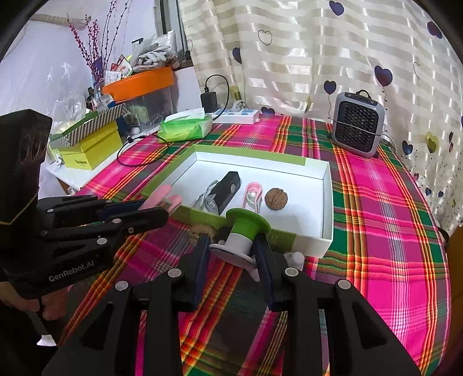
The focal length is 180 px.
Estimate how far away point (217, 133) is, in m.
0.44
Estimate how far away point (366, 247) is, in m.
0.17
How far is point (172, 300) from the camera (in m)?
0.06
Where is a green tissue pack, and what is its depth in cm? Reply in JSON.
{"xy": [187, 127], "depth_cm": 42.1}
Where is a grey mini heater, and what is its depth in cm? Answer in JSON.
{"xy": [359, 124], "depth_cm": 28.2}
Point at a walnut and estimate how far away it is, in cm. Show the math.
Position in the image: (276, 199)
Opposite edges: (267, 191), (284, 207)
Size in pixels = √((284 - 267)² + (207 - 191)²) = 23 px
Physical size ≈ 2.9 cm
Distance from the camera = focal length · physical size / size in pixels = 180 · 2.9 / 23 = 22.7 cm
